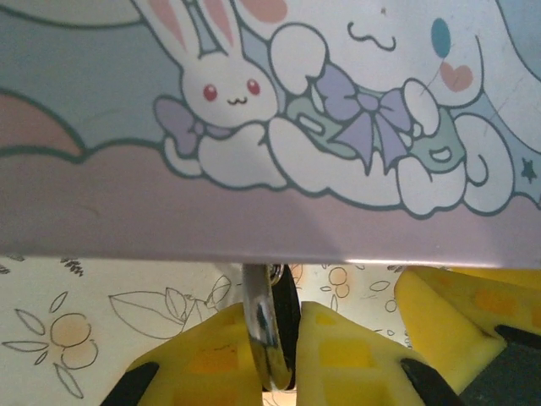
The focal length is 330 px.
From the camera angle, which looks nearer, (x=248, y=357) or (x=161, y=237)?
(x=161, y=237)

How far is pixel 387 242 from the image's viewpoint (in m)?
0.063

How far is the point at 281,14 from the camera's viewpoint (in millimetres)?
51

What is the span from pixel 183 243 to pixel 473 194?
0.057 metres

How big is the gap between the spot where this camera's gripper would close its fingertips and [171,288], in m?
0.041

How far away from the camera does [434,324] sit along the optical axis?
3.92 inches

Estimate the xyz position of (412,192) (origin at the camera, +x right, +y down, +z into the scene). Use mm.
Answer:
(27, -2, 64)

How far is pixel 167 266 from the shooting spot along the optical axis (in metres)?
0.112

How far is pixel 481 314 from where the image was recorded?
8.8 centimetres

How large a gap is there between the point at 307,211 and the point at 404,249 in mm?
23

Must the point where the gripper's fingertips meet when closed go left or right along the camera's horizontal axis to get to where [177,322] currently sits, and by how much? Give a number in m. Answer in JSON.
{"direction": "left", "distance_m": 0.034}

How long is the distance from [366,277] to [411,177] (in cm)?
9.0

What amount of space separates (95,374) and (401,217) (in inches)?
3.99

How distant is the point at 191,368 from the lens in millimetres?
64

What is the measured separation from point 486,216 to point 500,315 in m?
0.038

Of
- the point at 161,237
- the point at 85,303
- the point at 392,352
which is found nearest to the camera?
the point at 161,237

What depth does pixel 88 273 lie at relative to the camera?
4.03 inches

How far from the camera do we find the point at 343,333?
0.074m

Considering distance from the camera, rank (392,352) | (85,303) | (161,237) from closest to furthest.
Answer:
1. (161,237)
2. (392,352)
3. (85,303)

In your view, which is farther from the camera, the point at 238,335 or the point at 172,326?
the point at 172,326

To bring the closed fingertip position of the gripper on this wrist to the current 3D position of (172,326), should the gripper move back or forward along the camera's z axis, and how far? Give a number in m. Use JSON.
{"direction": "forward", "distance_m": 0.017}

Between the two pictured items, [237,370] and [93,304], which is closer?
[237,370]

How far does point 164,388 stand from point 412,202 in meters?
0.058

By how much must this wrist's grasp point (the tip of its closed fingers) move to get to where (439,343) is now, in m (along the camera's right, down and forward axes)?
(0.048, 0.007, 0.004)

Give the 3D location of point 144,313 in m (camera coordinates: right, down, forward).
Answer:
(-0.042, 0.036, 0.108)

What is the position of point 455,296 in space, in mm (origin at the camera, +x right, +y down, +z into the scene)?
(54, 27, 96)

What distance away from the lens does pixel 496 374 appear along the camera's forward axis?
0.272ft
